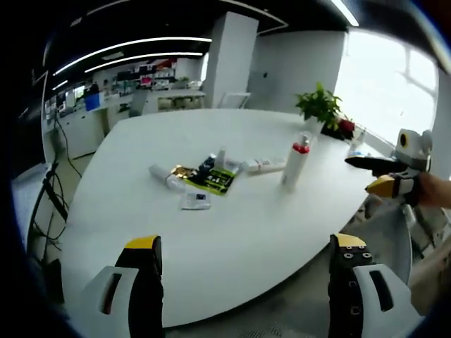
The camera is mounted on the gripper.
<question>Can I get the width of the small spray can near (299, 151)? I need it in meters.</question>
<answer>0.045 m</answer>
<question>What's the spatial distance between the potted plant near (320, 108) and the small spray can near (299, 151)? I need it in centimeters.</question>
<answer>76.3 cm</answer>
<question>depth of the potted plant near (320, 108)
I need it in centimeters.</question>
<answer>84.6 cm</answer>
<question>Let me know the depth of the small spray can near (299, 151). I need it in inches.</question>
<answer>13.0 in</answer>
